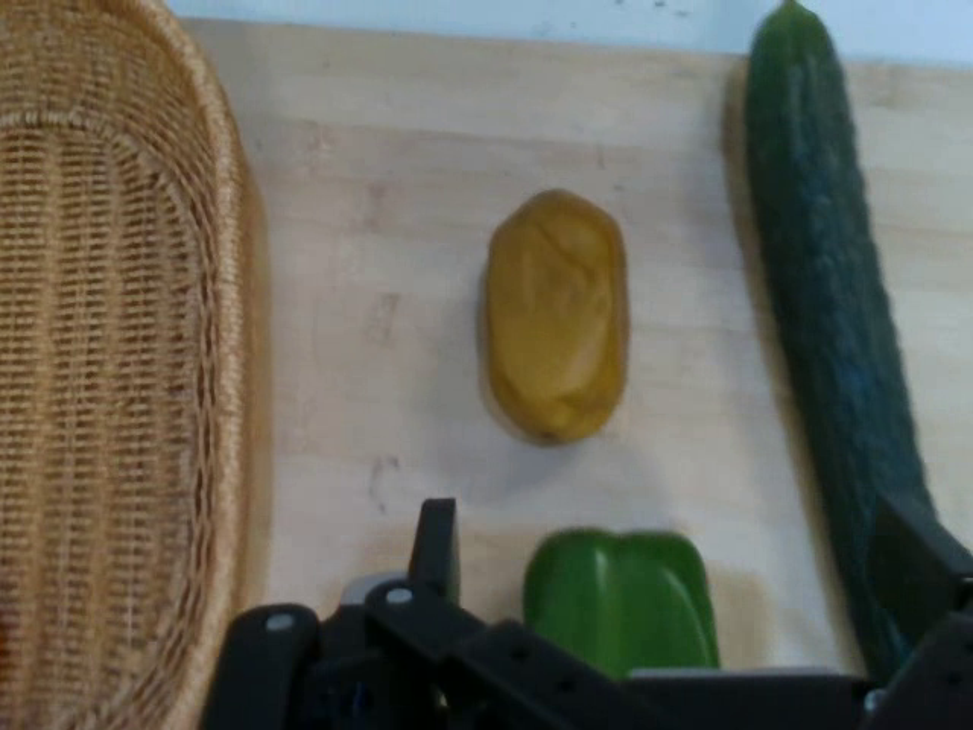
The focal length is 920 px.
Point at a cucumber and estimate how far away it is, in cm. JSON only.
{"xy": [829, 304], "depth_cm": 32.3}
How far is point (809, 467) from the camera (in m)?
0.340
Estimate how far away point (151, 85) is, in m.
0.376
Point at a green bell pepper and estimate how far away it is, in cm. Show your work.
Pixel: (621, 598)
Opposite edges: (524, 612), (708, 591)
Span in pixels = sqrt((708 - 524)**2 + (612 - 591)**2) = 185 px
Real span ~ 5.8 cm
Depth = focal length * real span / span in pixels = 920 * 5.8 / 185 = 28.8 cm
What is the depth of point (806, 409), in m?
0.331
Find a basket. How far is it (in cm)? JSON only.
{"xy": [108, 380], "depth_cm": 37.1}
